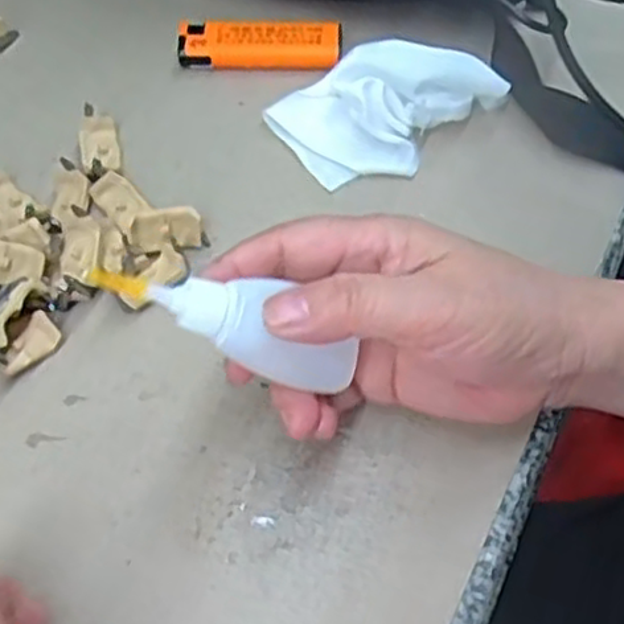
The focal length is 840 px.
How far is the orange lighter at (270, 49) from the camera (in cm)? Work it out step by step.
Edges: (177, 46), (342, 46)
True span: about 8.2 cm
Apparent span = 342 - 177 = 165 px
Depth = focal length * true span / apparent span = 840 * 8.2 / 165 = 41.7 cm
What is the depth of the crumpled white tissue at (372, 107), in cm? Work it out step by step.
Edges: (315, 181), (473, 55)
True span: about 9.4 cm
Apparent span = sqrt((473 - 315)^2 + (181 - 55)^2) = 202 px
Depth = focal length * true span / apparent span = 840 * 9.4 / 202 = 39.1 cm
